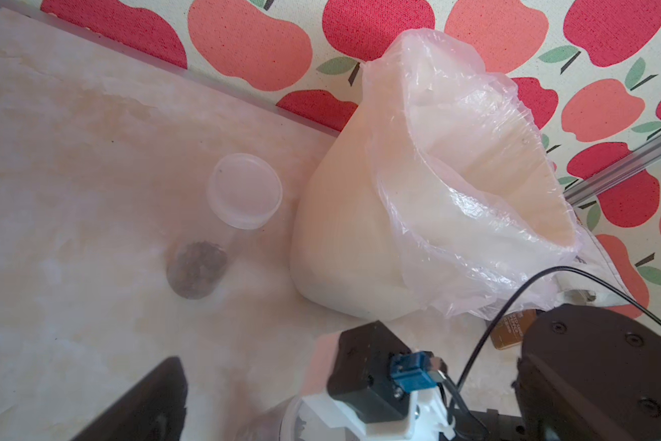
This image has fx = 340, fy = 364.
Q1. How far laterally do the gripper fingers have to travel to be aligned with the white bin located at (347, 248)?
A1. left by 0.005 m

Q2. How far from the camera would you say the white bin located at (347, 248) is?
A2. 0.327 m

